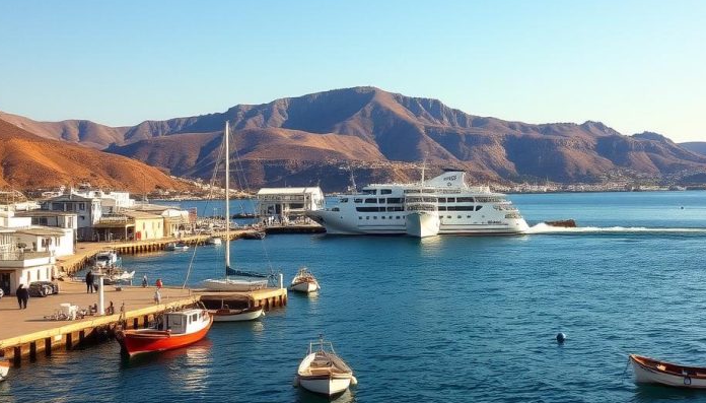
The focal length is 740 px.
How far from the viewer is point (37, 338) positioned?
33539mm

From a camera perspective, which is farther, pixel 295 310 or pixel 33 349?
pixel 295 310

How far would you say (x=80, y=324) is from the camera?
36.2 meters

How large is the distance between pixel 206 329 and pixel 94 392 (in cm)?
954

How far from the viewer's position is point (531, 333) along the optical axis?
3915cm

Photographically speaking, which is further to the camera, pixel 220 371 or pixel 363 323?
pixel 363 323

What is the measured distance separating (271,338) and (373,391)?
1132cm

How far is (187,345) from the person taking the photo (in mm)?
37101

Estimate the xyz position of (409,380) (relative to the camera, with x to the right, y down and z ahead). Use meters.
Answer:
(2.32, 7.27, 30.41)

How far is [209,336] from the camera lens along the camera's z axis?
39.9 metres

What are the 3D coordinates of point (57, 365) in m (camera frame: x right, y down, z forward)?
(-12.47, 6.95, 32.76)

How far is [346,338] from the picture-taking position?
38533 millimetres

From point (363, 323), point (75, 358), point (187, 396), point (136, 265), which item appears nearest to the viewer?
point (187, 396)

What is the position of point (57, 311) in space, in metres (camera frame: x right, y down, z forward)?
(-14.94, 5.54, 39.14)

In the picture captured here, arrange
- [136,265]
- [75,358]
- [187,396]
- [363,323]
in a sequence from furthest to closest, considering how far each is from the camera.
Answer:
[136,265] > [363,323] > [75,358] > [187,396]

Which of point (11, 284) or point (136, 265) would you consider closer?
point (11, 284)

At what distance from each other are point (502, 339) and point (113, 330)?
19316 millimetres

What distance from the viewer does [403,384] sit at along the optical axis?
2982cm

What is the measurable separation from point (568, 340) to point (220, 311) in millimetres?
19433

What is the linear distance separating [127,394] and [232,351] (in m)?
7.71

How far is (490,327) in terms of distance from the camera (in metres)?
41.0

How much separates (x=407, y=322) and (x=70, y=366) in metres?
18.3

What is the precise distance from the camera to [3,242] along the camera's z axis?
151 ft
